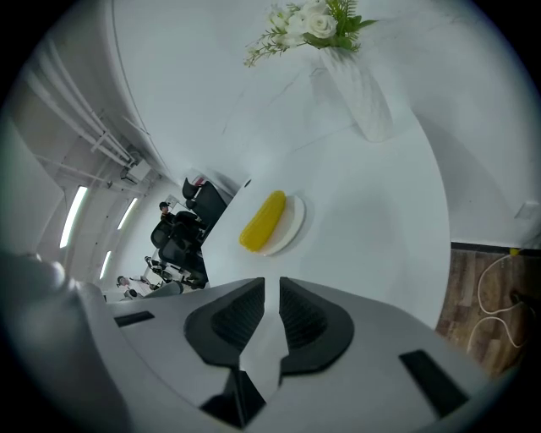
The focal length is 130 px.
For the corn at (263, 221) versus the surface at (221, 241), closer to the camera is the corn at (263, 221).
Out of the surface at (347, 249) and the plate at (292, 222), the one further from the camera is the plate at (292, 222).
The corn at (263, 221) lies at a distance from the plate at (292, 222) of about six centimetres.
